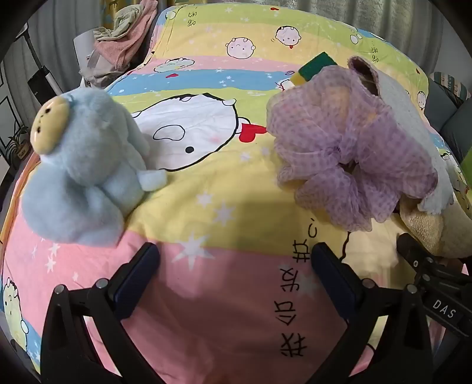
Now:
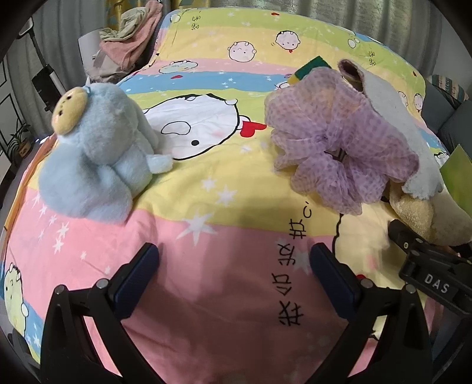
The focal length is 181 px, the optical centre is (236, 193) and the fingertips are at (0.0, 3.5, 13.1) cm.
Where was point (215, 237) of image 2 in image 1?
[212, 262]
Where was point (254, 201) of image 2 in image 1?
[254, 219]
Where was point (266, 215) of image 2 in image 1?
[268, 236]
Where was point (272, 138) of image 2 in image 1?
[276, 148]
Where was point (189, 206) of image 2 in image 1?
[184, 226]
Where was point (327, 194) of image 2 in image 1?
[337, 214]
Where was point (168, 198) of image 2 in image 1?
[161, 218]
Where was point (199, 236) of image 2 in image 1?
[194, 261]
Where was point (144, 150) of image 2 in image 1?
[135, 166]
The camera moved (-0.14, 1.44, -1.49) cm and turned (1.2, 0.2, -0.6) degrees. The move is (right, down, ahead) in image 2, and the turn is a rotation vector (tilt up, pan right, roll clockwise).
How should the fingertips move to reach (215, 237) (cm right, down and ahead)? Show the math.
Match in image 1: (212, 262)
Lens distortion: too large to triangulate
Depth ~ 11.8 cm
Right of the camera = (x - centre x) * depth / focal length = (215 - 236) * 11.8 / 181 = -1.4 cm
Down from the camera = (y - centre y) * depth / focal length = (237 - 193) * 11.8 / 181 = 2.9 cm
Offset = (right, down, depth) - fingertips = (-1.4, 2.9, 11.8) - (0.0, 3.5, 13.1) = (-1.4, -0.6, -1.3) cm
Would the fingertips close on that exact spot? yes
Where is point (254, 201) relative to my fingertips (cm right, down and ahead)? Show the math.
Match in image 1: (254, 219)
Lens distortion: small
Corrected for the turn = (254, 219) rotated by (-1.2, -0.2, 0.6) degrees = (253, 223)
Disparity in y = 223 - 201 = 22 px
Pixels from centre = 223 - 193 = 30 px
Depth = (focal length * move down - pixels from centre * move ahead) / disparity = (181 * 1.44 - 30 * (-1.49)) / 22 = (260.64 - (-44.7)) / 22 = 305.34 / 22 = 13.9 cm
Right of the camera = (x - centre x) * depth / focal length = (254 - 236) * 13.9 / 181 = 1.4 cm
Down from the camera = (y - centre y) * depth / focal length = (201 - 193) * 13.9 / 181 = 0.6 cm
Offset = (right, down, depth) - fingertips = (1.4, 0.6, 13.9) - (0.0, 3.5, 13.1) = (1.4, -2.9, 0.8) cm
Would the fingertips close on that exact spot? no
